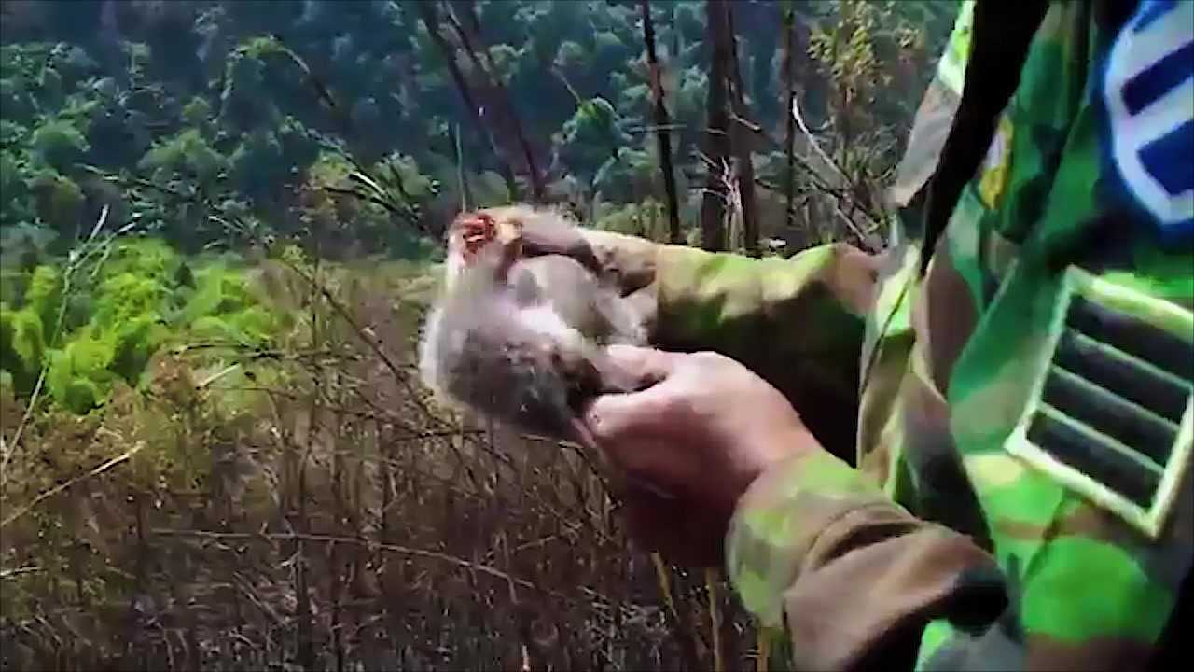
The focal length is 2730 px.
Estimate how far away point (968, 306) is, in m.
1.392
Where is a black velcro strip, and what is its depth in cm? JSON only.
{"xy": [1095, 459], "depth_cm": 126.5}
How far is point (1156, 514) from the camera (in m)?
1.238
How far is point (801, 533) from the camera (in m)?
1.415
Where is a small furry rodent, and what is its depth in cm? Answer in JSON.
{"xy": [524, 326], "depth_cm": 163.6}
